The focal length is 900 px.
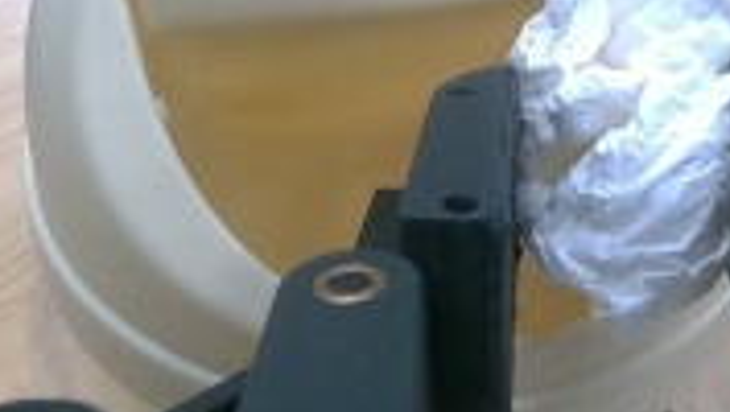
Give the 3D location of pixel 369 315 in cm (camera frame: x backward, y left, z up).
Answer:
(-6.8, -0.1, -0.8)

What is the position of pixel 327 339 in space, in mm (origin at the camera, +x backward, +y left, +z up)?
(-66, 2, -9)

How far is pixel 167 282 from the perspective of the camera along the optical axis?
0.124 m

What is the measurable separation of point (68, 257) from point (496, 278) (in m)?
0.086

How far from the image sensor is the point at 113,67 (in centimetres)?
12.3

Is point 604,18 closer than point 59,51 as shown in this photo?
Yes

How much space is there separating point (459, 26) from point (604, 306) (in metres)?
0.046

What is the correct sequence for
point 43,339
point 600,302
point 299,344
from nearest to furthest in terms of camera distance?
point 299,344 → point 600,302 → point 43,339

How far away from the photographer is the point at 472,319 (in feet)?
0.251

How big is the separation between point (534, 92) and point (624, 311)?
0.025 m

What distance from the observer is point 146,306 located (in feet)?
0.426

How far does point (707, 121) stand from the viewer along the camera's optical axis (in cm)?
8.8

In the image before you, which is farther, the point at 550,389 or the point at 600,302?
the point at 550,389

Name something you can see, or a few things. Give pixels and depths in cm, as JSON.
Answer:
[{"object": "crumpled white paper wad", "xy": [633, 121], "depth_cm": 8.9}]

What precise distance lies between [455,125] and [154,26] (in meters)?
0.056

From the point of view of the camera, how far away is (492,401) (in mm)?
79

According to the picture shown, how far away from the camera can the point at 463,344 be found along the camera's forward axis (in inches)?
3.05

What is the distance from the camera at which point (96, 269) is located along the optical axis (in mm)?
135
